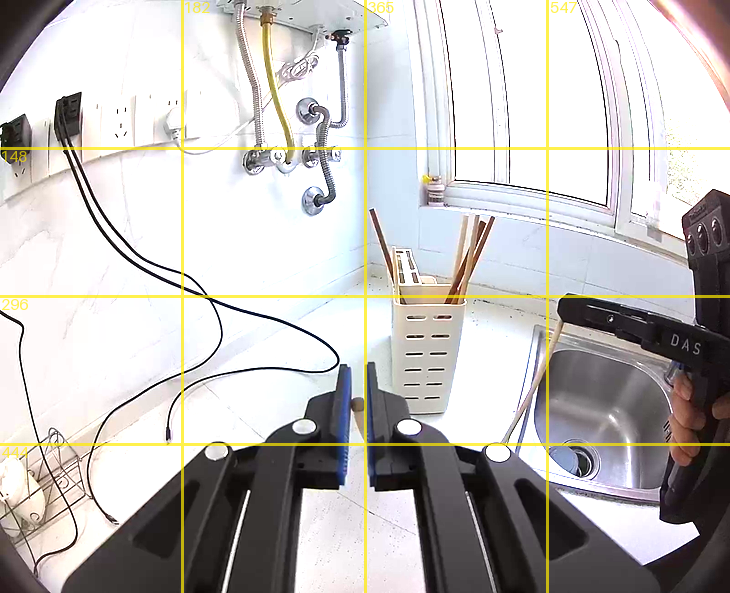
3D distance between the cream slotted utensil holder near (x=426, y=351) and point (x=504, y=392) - 181 millimeters.
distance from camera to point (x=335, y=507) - 241 millimeters.
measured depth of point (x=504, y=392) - 375 millimeters.
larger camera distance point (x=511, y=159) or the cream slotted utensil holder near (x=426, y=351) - Point (x=511, y=159).
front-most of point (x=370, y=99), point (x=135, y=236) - Point (x=135, y=236).
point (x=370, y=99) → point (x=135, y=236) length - 651 millimeters.
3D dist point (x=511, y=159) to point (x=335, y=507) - 807 millimeters.
